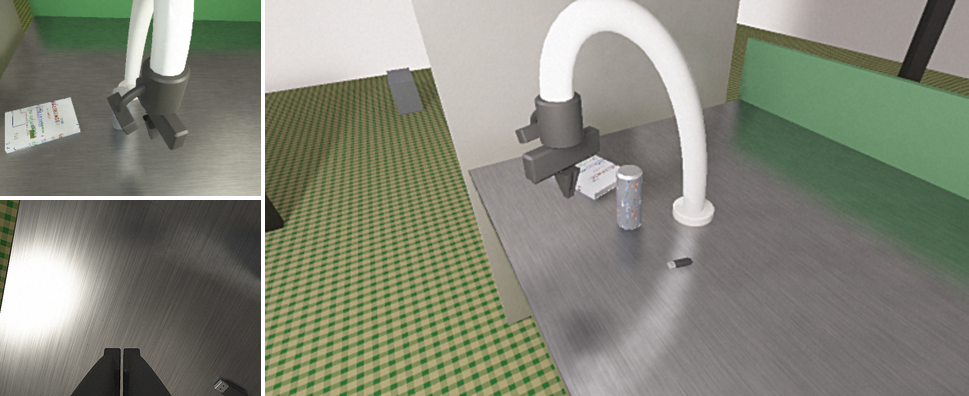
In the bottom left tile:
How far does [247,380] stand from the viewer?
0.996 feet

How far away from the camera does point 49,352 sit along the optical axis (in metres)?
0.289

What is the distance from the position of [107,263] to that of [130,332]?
81mm

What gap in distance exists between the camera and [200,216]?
234mm

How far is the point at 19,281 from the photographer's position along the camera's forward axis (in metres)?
0.257

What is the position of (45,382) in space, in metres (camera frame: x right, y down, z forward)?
(-0.103, 0.102, 0.305)

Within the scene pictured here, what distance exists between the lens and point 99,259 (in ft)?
0.817

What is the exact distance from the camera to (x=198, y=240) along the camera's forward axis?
242 mm

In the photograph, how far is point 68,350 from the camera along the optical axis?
0.944 ft

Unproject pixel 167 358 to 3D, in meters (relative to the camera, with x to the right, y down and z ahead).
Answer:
(0.043, 0.070, 0.292)

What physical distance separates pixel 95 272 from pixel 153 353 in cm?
11.4

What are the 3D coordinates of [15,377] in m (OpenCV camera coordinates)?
(-0.139, 0.096, 0.302)

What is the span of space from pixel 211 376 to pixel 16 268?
248 millimetres

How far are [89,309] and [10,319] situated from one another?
0.088 metres

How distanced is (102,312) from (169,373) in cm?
11.1

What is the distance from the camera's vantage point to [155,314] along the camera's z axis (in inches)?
10.68

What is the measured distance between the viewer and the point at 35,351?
0.947 ft
